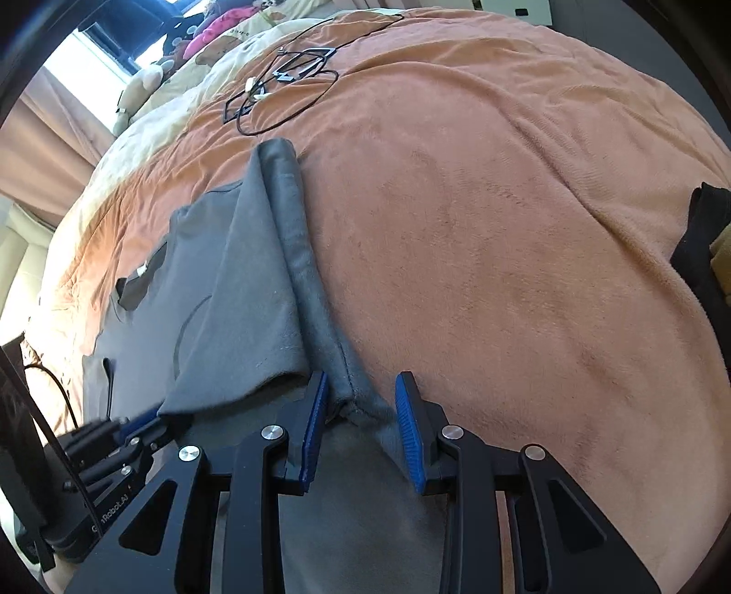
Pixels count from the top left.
> camera distance: the spot at [436, 357] less than the spot at [234, 278]?
yes
> Tell me how far into the scene the spot at [433, 349] sits, measured from the camera.
11.5 centimeters
> Determine whether the spot at [138, 139] is positioned farther from the camera than the spot at [346, 369].
yes
> Find the distance between the spot at [518, 467] and the camera.
6.2 centimeters
> Please tell me the depth of the spot at [295, 364] as seen from the camera.
12.1 centimeters
> what's the real distance the spot at [518, 467] to the spot at [234, 278]
16.0 centimeters
> Kindly provide the distance between the spot at [138, 139] and the spot at [436, 357].
107.7 centimeters
